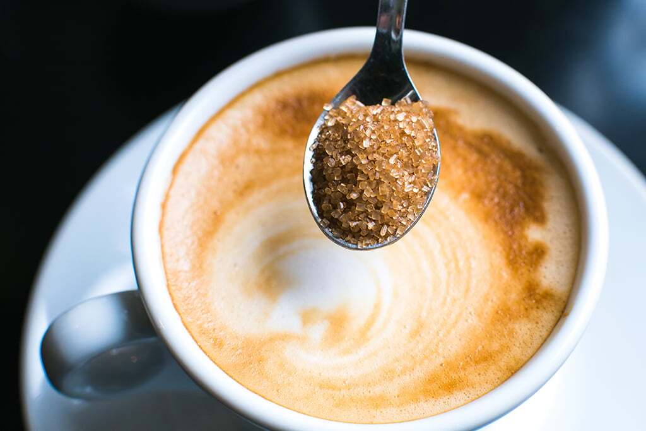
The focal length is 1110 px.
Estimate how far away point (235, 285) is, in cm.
21.6
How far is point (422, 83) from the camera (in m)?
0.237
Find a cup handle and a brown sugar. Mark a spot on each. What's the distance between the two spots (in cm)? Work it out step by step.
Cup handle: pixel (101, 347), depth ~ 21.1 cm
Brown sugar: pixel (374, 168), depth ~ 20.7 cm
Offset in the image plane ~ 6.1 cm
Depth offset = 21.1 - 20.7 = 0.4 cm
Straight-line distance = sqrt(offset in the image plane**2 + depth offset**2) = sqrt(6.1**2 + 0.4**2) = 6.1 cm
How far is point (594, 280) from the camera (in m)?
0.206
